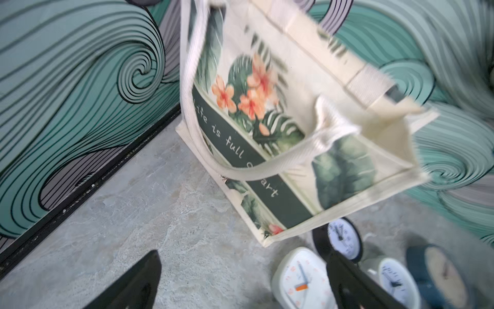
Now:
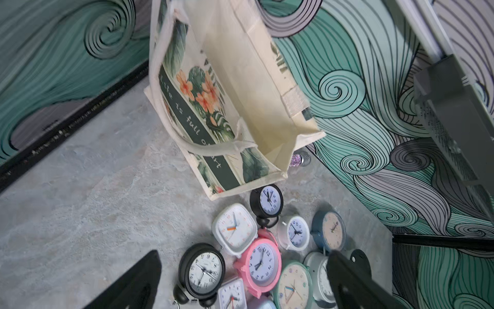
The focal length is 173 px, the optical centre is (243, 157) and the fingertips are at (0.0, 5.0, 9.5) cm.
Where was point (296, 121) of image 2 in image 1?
[378, 109]
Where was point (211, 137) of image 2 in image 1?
[261, 154]
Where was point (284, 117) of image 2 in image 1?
[354, 111]
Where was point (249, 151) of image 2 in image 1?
[333, 151]
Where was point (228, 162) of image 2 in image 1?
[290, 184]
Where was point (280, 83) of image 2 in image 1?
[340, 71]
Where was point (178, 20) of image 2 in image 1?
[213, 7]
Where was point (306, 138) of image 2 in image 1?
[415, 120]
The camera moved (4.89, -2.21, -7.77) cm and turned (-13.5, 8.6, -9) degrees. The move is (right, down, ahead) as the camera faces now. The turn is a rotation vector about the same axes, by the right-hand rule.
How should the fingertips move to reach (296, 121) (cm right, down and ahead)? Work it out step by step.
In image 1: (378, 109)
Lens distortion: small
With the camera's turn undone = (378, 109) rotated by (13.5, -8.6, 9) degrees = (357, 89)
Disparity in x = 357 − 296 = 61 px
Pixels from centre = 357 − 243 = 114 px
Depth = (focal length × move right − pixels from centre × move ahead) ÷ disparity = (173 × 4.89 − 114 × (-7.77)) ÷ 61 = (845.97 − (-885.78)) ÷ 61 = 1731.75 ÷ 61 = 28.4 cm
Right of the camera ≈ 8.6 cm
Down from the camera ≈ -5.6 cm
Offset = (right, down, depth) − fingertips = (8.6, -5.6, 28.4) − (0.0, 5.0, 9.5) = (8.6, -10.6, 18.9) cm
Would the fingertips close on that exact spot? no
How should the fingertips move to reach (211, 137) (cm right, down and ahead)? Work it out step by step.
In image 1: (261, 154)
Lens distortion: small
With the camera's turn undone = (261, 154) rotated by (13.5, -8.6, 9) degrees = (239, 113)
Disparity in x = 239 − 211 = 28 px
Pixels from centre = 239 − 243 = -4 px
Depth = (focal length × move right − pixels from centre × move ahead) ÷ disparity = (173 × 4.89 − (-4) × (-7.77)) ÷ 28 = (845.97 − 31.08) ÷ 28 = 814.89 ÷ 28 = 29.1 cm
Right of the camera ≈ -5.4 cm
Down from the camera ≈ -3.2 cm
Offset = (right, down, depth) − fingertips = (-5.4, -3.2, 29.1) − (0.0, 5.0, 9.5) = (-5.4, -8.2, 19.6) cm
Would the fingertips close on that exact spot? no
